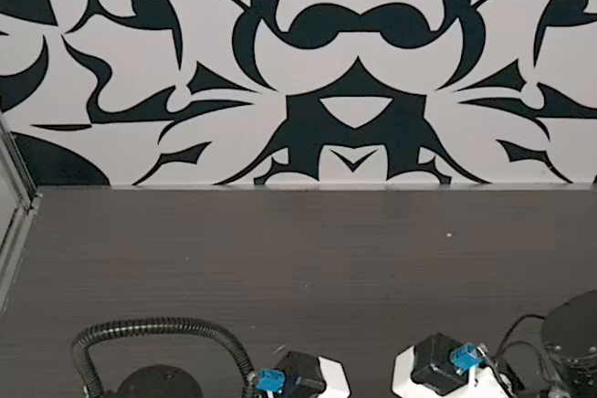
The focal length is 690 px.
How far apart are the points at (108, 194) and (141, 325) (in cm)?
94.5
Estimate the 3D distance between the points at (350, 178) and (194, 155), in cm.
28.3
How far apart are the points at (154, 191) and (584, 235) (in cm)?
76.5
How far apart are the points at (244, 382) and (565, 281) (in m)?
0.790
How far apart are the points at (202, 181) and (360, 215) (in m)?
0.295
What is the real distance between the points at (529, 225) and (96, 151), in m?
0.775
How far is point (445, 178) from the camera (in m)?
1.275
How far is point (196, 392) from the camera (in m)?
0.466
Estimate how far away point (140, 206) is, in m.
1.250
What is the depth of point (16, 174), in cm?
121.8
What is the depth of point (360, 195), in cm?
124.1
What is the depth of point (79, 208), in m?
1.214
